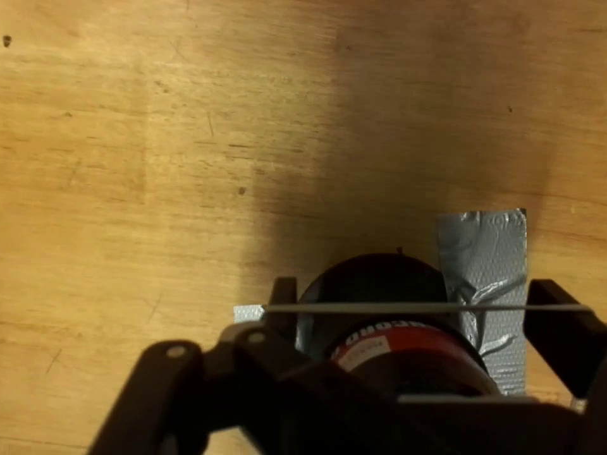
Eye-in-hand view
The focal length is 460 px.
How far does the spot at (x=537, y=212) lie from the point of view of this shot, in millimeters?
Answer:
The spot at (x=537, y=212) sits about 246 mm away.
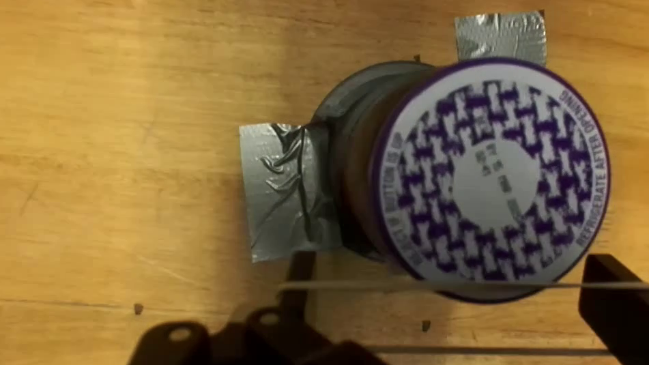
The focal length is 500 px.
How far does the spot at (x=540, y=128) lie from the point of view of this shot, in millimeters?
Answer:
The spot at (x=540, y=128) sits about 134 mm away.
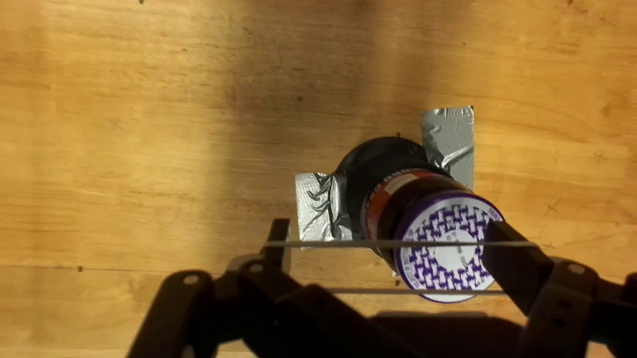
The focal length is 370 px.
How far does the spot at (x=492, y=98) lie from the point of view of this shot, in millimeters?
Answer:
The spot at (x=492, y=98) sits about 324 mm away.
